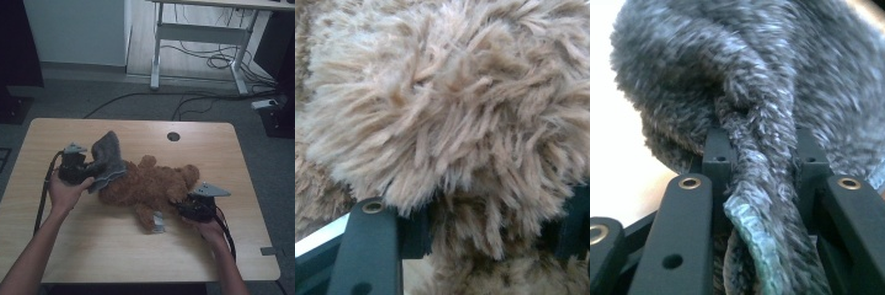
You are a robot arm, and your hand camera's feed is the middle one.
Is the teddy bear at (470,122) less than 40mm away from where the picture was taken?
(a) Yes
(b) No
b

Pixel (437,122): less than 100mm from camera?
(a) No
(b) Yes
b

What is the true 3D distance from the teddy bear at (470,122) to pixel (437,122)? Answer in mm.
9mm

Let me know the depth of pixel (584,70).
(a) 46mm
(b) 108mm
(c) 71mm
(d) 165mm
c

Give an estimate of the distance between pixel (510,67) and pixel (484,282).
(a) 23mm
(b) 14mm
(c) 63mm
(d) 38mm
c

